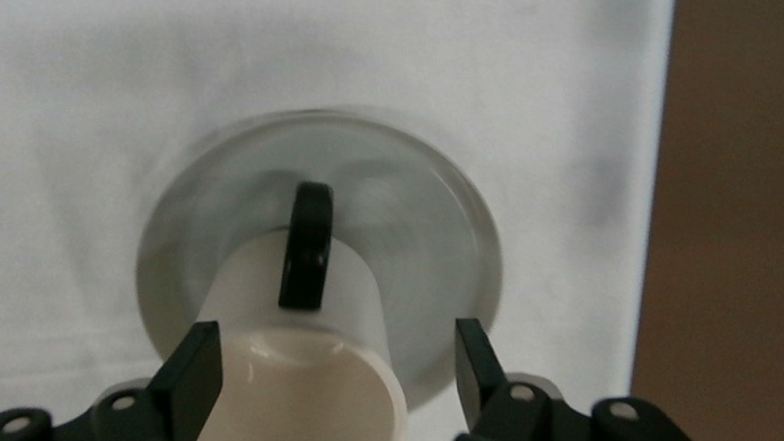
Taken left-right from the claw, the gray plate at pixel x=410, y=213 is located thirty-one millimetres to the right.
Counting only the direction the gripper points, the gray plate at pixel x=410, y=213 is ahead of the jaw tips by ninety-four millimetres.
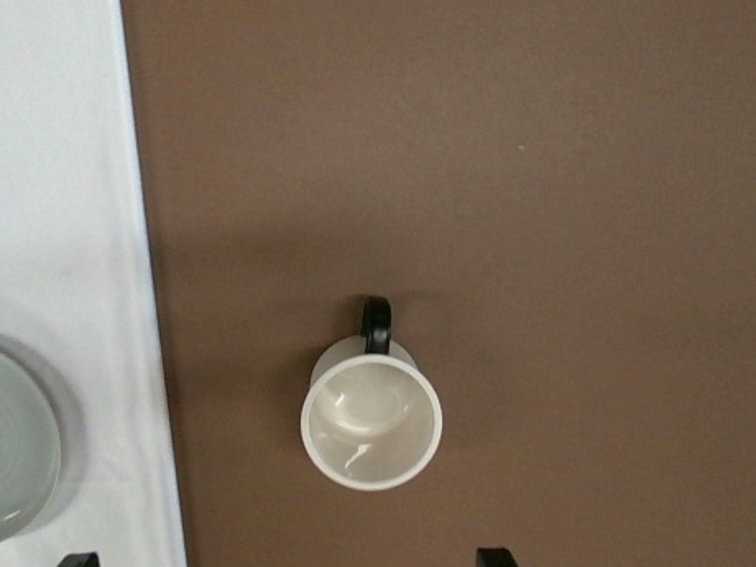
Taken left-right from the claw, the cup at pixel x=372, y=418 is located forty-seven millimetres to the right.
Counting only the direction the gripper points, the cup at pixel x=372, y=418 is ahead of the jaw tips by three hundred forty-four millimetres.
